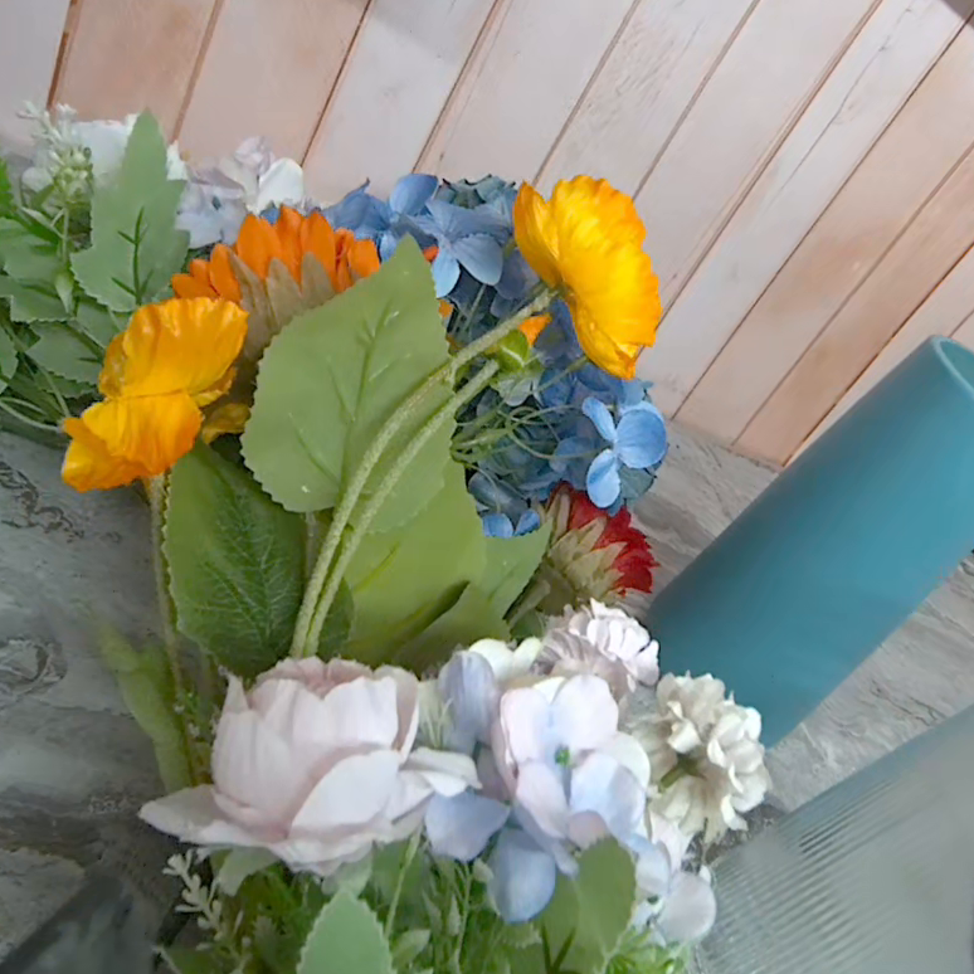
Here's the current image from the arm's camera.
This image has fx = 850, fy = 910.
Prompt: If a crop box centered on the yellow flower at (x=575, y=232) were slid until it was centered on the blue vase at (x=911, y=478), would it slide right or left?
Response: Right.

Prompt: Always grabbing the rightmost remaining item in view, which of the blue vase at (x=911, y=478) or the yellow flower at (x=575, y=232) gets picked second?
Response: The yellow flower.

